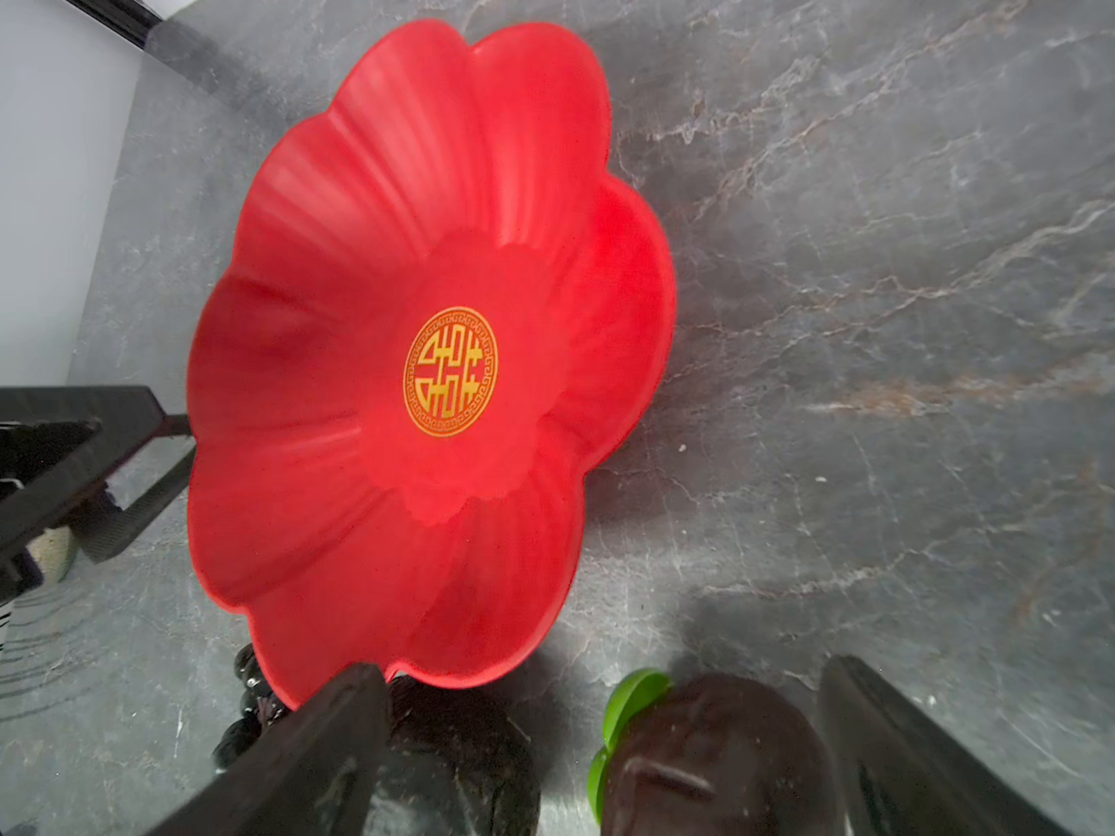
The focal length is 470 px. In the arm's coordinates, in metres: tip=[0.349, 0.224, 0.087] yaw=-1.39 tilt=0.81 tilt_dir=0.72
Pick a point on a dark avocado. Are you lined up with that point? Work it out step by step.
Dark avocado: pixel (456, 753)
Going straight down, the gripper lands at: (701, 614)
Gap right in the image ≈ -0.072 m
Gap up in the image ≈ -0.039 m
Image right, in the arm's axes = (cos(yaw), sin(yaw)) = (cos(-1.39), sin(-1.39)) = (0.180, -0.984)
Image up, in the arm's axes = (-sin(yaw), cos(yaw)) = (0.984, 0.180)
Move = gap right · image right + gap up · image up = -0.072 · (0.180, -0.984) + (-0.039) · (0.984, 0.180) = (-0.051, 0.064) m
Goal = tip + move = (0.349, 0.224) + (-0.051, 0.064) = (0.298, 0.288) m
Length of the move = √((-0.051)² + 0.064²) = 0.082 m
Lined up (within 0.02 m)? 0.082 ≥ 0.02, so no
